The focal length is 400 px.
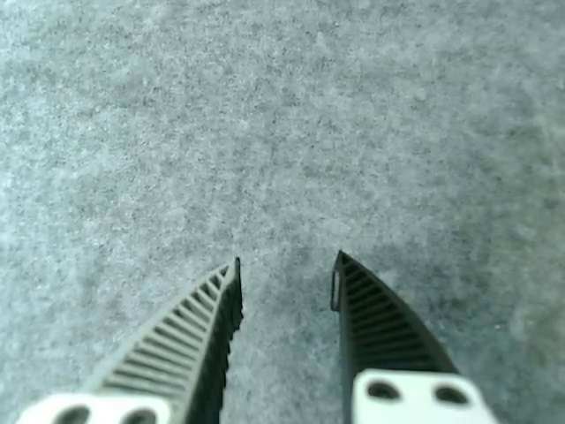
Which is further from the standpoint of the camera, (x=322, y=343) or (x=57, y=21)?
(x=57, y=21)

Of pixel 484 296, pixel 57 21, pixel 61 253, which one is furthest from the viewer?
pixel 57 21

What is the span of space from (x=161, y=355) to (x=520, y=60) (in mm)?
157

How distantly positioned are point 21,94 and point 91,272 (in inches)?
3.36

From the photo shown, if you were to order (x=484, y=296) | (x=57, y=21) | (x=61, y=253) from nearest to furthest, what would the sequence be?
(x=484, y=296) → (x=61, y=253) → (x=57, y=21)

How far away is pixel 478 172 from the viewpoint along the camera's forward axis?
5.56 inches

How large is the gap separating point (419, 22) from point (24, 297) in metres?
0.184

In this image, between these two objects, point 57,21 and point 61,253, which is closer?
point 61,253

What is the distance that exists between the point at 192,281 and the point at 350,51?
107mm

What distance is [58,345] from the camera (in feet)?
0.470

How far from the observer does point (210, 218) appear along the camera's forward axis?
149 mm

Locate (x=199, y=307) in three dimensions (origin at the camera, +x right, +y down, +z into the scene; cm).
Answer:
(-2.2, 2.4, 10.3)

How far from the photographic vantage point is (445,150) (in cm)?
14.4

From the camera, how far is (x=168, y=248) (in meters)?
0.148

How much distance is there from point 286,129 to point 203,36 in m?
0.055

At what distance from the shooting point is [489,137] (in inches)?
5.65

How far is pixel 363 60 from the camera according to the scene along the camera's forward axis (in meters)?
0.156

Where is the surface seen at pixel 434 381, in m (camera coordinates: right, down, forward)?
(0.027, 0.030, 0.073)

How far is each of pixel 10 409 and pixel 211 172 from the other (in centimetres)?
11.0

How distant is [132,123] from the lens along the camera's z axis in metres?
0.162

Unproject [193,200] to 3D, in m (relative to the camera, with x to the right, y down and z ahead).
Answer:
(-0.034, -0.006, 0.151)

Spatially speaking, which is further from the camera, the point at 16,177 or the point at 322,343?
the point at 16,177

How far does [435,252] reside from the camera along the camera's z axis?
5.37 inches
